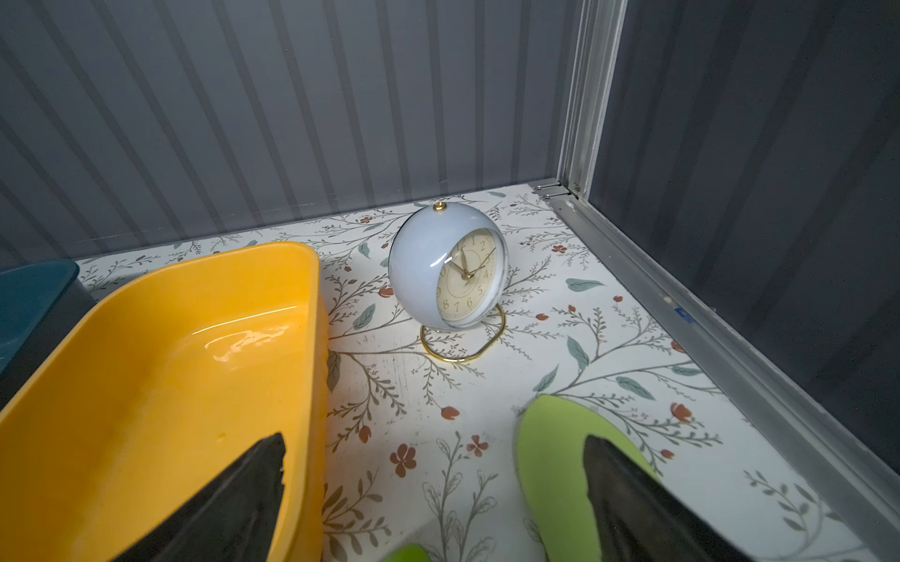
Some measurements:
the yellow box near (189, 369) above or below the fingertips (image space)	above
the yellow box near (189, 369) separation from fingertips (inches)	10.0
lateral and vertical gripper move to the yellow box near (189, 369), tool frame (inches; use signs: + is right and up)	-7.8, -3.4
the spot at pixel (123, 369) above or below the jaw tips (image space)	above
